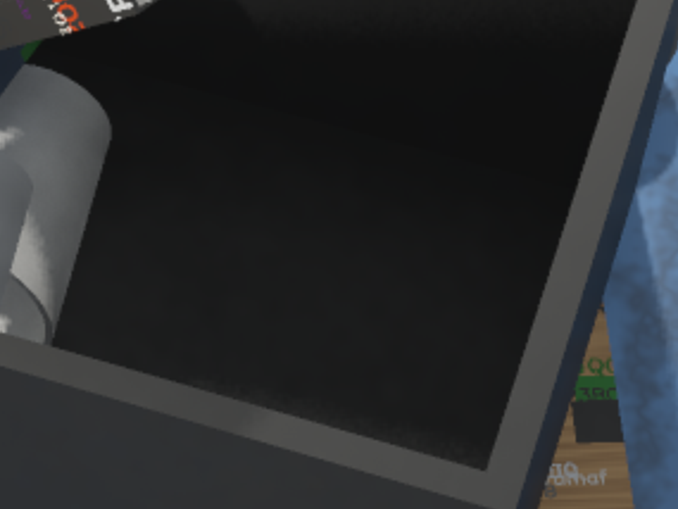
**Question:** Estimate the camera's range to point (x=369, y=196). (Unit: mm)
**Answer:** The estimated depth of point (x=369, y=196) from the camera is 1002 mm.

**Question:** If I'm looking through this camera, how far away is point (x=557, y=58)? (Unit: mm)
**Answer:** Point (x=557, y=58) has a depth from the camera of 947 mm.

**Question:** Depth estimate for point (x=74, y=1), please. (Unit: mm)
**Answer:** Along the camera's viewing axis, point (x=74, y=1) is 647 mm out.

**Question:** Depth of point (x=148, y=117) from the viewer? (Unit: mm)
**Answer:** From the lens, point (x=148, y=117) is about 1021 mm away.

